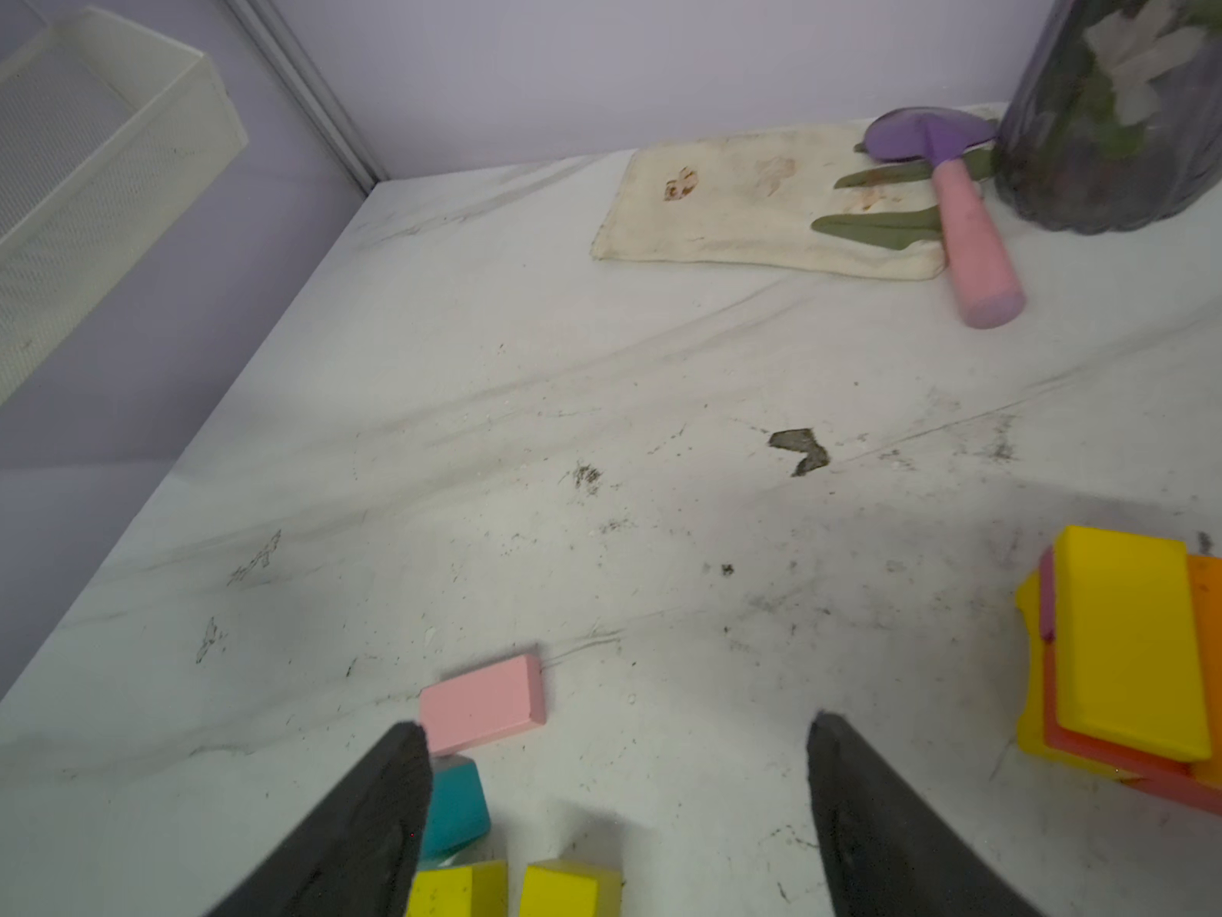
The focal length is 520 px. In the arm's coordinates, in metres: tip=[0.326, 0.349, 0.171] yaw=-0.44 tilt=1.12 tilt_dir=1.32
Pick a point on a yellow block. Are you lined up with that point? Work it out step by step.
Yellow block: pixel (1130, 681)
Where the gripper would land if lowered straight down: (739, 795)
Error right in the image ≈ 0.120 m
Error up in the image ≈ 0.020 m
Image right, in the arm's axes = (cos(yaw), sin(yaw)) = (cos(-0.44), sin(-0.44)) = (0.905, -0.426)
Image up, in the arm's axes = (-sin(yaw), cos(yaw)) = (0.426, 0.905)
Move = error right × image right + error up × image up = 0.120 × (0.905, -0.426) + 0.020 × (0.426, 0.905) = (0.117, -0.033) m
New position = tip + move = (0.326, 0.349) + (0.117, -0.033) = (0.443, 0.316) m
Distance to move = √(0.117² + (-0.033)²) = 0.122 m
Lined up (within 0.02 m)? 0.122 ≥ 0.02, so no
